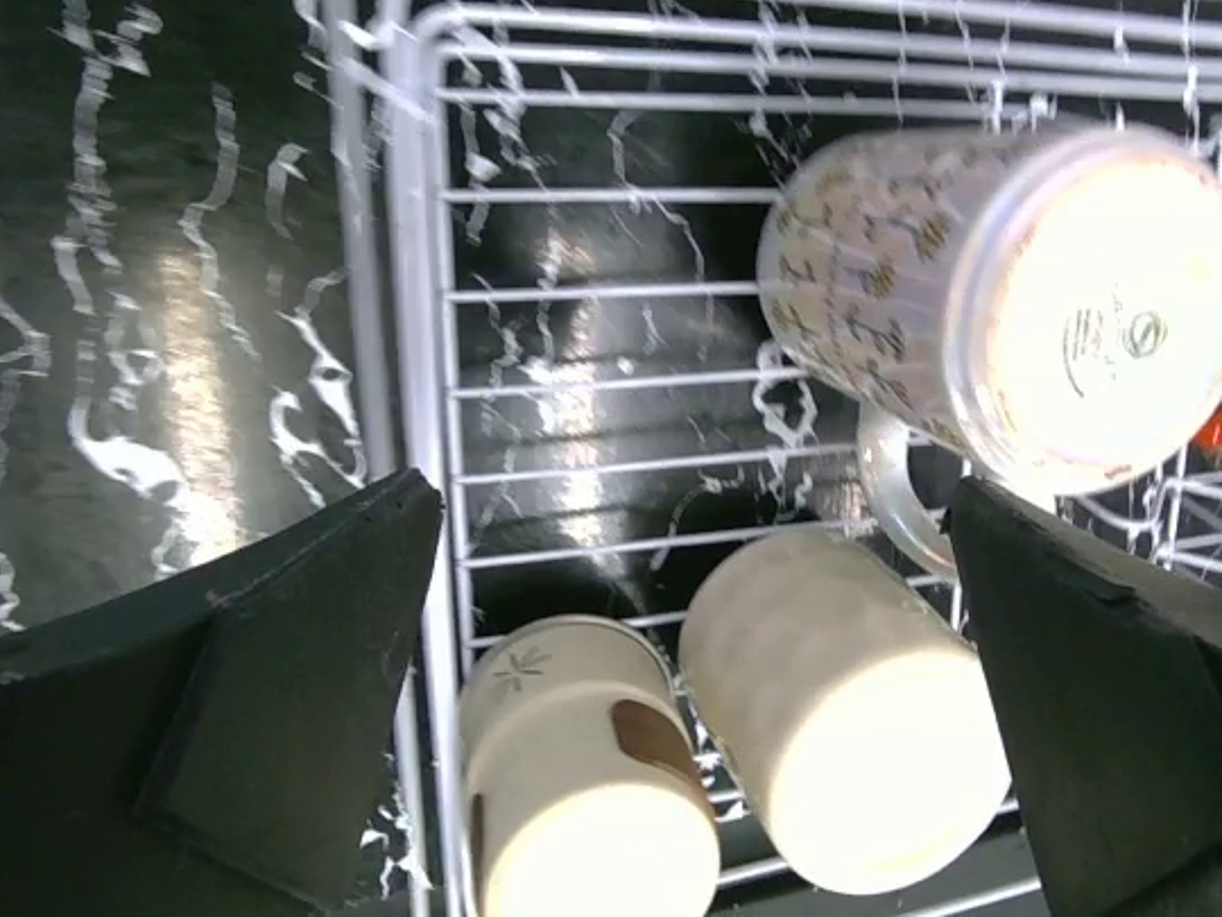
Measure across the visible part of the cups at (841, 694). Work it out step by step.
Actual span ≈ 11.6 cm
Edges: (753, 543), (943, 868)
Span in the image = √((943 − 753)² + (868 − 543)²) = 376 px
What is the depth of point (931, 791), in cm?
25.6
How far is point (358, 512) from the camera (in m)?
0.118
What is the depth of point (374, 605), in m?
0.118
